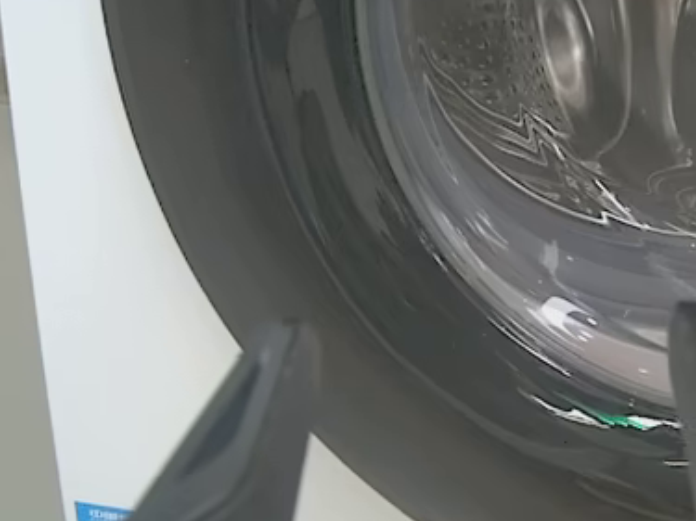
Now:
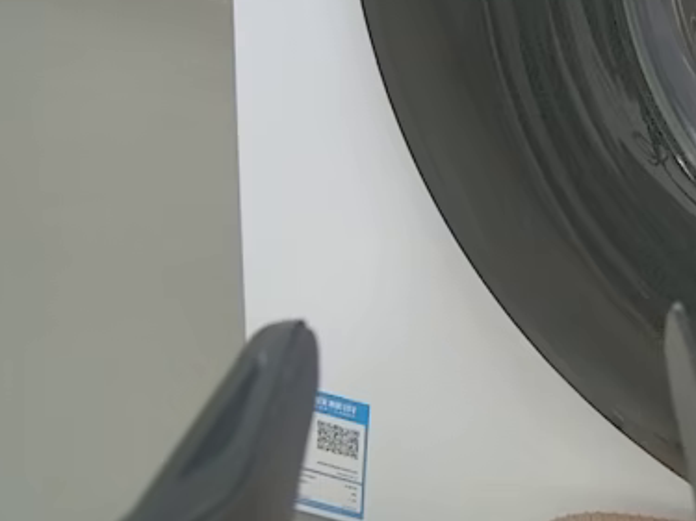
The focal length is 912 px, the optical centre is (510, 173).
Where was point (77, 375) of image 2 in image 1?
out of view
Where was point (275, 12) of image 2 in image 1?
[65, 148]
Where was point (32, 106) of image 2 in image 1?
out of view
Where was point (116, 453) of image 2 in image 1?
out of view
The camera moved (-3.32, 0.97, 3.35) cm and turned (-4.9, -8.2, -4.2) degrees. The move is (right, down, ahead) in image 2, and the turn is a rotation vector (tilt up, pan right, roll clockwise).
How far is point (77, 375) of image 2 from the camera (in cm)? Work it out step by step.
Same point in image 1: out of view, so can't triangulate
Estimated depth ≈ 62.5 cm
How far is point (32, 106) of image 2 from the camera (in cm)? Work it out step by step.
Same point in image 1: out of view, so can't triangulate
Estimated depth ≈ 88.8 cm
